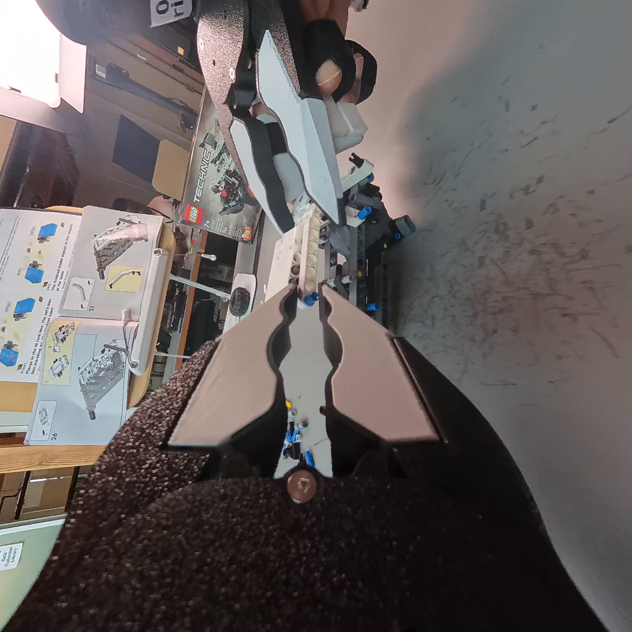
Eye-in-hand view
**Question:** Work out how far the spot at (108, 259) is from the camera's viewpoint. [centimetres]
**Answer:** 44.9 centimetres

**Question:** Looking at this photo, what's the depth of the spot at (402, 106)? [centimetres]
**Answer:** 23.7 centimetres

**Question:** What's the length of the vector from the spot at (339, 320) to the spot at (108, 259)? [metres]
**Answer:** 0.506 metres

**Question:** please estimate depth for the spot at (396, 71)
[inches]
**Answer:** 9.9 inches

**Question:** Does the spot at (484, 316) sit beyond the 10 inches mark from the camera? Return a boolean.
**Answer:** false

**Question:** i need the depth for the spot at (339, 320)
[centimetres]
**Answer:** 10.7 centimetres

